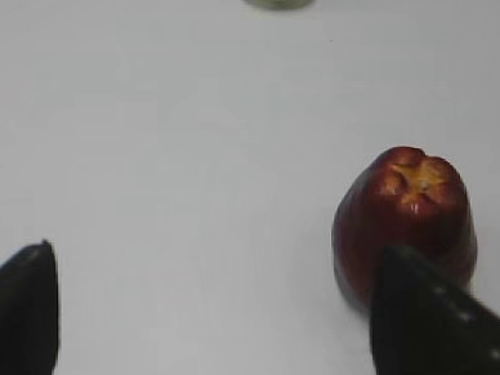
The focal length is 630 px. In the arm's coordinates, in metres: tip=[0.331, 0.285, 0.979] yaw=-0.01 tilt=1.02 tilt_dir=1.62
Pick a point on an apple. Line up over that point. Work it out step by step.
Apple: at (405, 222)
Where the gripper would land: below the picture
Offset right in the picture ≈ 0.076 m
Offset up in the picture ≈ 0.090 m
Picture right, in the arm's axes = (cos(yaw), sin(yaw)) = (cos(-0.01), sin(-0.01)) = (1.000, -0.010)
Picture up, in the arm's axes = (-sin(yaw), cos(yaw)) = (0.010, 1.000)
Move = offset right * picture right + offset up * picture up = 0.076 * (1.000, -0.010) + 0.090 * (0.010, 1.000) = (0.077, 0.089) m
Goal = tip + move = (0.331, 0.285) + (0.077, 0.089) = (0.408, 0.374) m
Distance to move = sqrt(0.077^2 + 0.089^2) = 0.118 m
Already lined up (within 0.02 m)? 0.118 >= 0.02, so no
